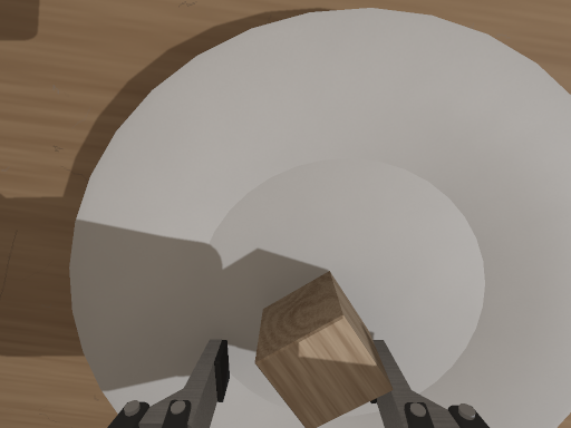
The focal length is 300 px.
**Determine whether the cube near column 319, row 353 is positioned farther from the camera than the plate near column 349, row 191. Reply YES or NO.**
NO.

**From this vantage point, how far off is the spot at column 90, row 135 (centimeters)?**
About 11.8 cm.

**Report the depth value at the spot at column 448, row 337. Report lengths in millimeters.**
About 134 mm.

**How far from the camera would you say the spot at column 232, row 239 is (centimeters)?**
About 12.4 cm.

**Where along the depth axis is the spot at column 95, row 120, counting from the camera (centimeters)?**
About 11.7 cm.

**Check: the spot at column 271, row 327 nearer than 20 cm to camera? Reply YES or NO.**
YES.

